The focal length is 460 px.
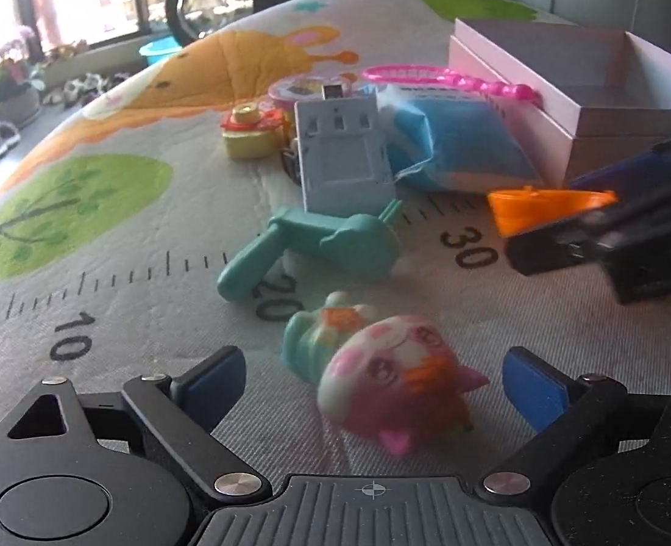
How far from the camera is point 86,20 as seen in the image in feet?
6.525

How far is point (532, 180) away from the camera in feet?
0.726

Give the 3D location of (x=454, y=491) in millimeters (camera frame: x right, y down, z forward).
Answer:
(17, 33, 62)

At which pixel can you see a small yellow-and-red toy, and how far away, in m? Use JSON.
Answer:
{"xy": [249, 132], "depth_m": 0.292}

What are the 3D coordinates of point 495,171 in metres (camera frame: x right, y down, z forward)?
(0.081, -0.052, 0.220)

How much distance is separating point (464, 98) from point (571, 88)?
0.686 feet

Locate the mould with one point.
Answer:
(542,208)

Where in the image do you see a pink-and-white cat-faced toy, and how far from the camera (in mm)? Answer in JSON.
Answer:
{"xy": [395, 385], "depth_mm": 118}

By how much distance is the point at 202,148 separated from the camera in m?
0.316

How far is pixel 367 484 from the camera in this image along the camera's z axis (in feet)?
0.214

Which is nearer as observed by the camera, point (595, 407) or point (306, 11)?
point (595, 407)

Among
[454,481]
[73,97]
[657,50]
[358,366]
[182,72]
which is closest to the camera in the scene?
[454,481]

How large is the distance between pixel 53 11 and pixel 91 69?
19.27 inches

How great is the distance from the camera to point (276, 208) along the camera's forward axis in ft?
0.844

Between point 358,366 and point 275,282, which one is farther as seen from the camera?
point 275,282

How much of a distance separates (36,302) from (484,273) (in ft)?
0.764

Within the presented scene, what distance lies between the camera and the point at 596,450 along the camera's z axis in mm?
70

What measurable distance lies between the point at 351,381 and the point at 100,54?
2.486 m

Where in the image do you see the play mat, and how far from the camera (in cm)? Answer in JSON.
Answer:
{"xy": [85, 229], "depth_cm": 25.4}

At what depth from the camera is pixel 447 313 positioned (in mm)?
194

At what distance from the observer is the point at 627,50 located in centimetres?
33.7
